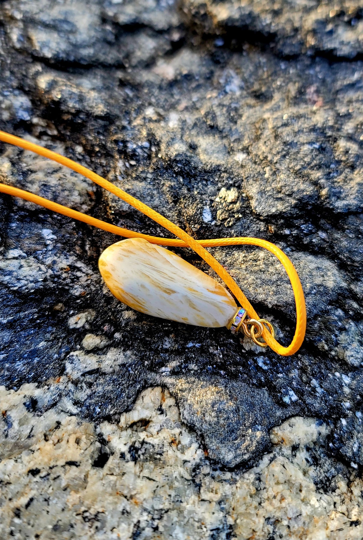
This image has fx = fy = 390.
Operator: how far apart the point at (227, 340) and the pendant at pixel (164, 284)
Robot: 22 mm.
Operator: What depth does the camera see the pendant at pixel (164, 284) at?
(1) 444 mm
(2) 207 mm
(3) 96 mm
(4) 952 mm
Robot: 3
Operator: What is the depth value of the point at (66, 450)?
(1) 84 mm
(2) 355 mm
(3) 220 mm
(4) 136 mm
Robot: 1
Operator: Give me the range from the camera to the point at (114, 217).
(1) 66 mm
(2) 110 mm
Robot: 2
Operator: Give me the depth of the point at (91, 233).
(1) 110 mm
(2) 70 mm
(3) 172 mm
Robot: 1
Operator: I'd like the distance from the camera to the point at (227, 340).
(1) 53 mm
(2) 100 mm
Robot: 2
Operator: From the point at (114, 217), how far is the point at (66, 450)?
(1) 17 mm
(2) 60 mm
(3) 26 mm
(4) 39 mm
Robot: 2
